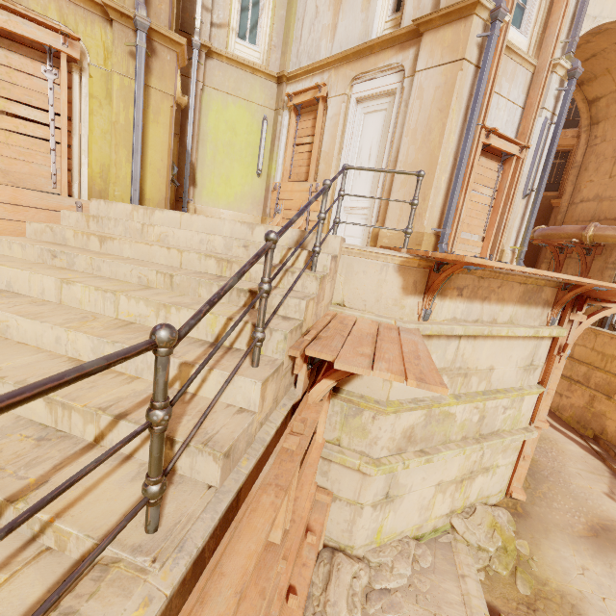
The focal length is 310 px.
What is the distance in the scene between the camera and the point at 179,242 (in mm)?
4215

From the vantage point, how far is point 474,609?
4656 mm

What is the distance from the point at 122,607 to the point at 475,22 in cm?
878

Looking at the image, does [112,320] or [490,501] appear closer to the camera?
[112,320]

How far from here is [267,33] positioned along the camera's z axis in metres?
9.30

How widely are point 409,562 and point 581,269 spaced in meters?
11.0

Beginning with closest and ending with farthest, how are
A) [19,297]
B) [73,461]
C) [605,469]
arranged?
[73,461] < [19,297] < [605,469]

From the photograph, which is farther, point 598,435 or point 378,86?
point 598,435

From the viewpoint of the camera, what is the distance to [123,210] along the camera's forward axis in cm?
491

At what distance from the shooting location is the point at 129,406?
197 cm

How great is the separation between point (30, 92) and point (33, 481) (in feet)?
19.9

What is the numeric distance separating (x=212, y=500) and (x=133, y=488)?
16.6 inches

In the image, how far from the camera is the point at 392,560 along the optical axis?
16.7ft

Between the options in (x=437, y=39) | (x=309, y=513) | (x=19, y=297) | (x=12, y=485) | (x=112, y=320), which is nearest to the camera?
(x=12, y=485)

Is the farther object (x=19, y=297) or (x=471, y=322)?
(x=471, y=322)

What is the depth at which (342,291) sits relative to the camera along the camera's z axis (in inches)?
178

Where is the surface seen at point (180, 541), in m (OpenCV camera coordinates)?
(-0.59, 1.08, 1.42)

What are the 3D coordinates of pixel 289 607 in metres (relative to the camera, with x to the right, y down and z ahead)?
(-0.20, 3.27, 3.36)

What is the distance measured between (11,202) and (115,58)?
289 cm

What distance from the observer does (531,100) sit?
7.00 m

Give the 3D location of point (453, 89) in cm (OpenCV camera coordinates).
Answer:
(283, -423, 598)

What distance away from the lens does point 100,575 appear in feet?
4.12

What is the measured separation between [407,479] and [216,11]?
12360mm
